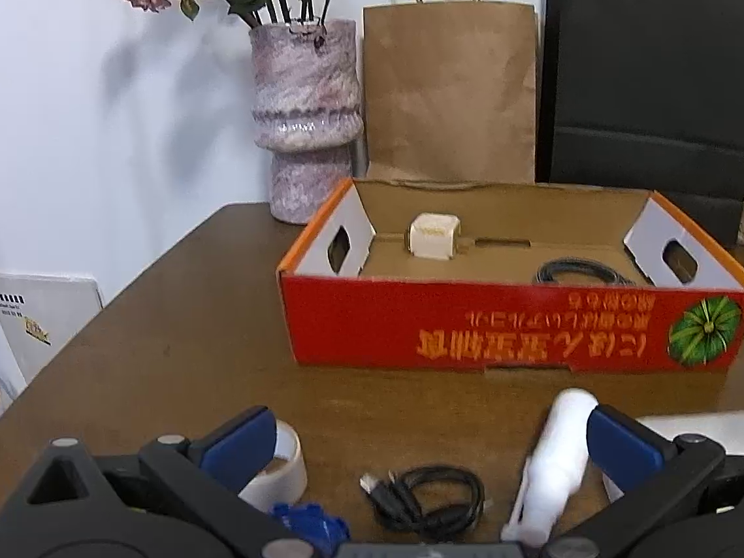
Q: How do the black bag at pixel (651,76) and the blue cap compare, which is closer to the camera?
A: The blue cap
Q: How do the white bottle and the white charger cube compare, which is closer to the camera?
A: The white bottle
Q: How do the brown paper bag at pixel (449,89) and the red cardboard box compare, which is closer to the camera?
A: The red cardboard box
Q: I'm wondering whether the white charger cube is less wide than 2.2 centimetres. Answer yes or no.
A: No
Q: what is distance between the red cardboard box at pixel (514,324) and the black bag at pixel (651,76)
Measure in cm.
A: About 35.0 centimetres
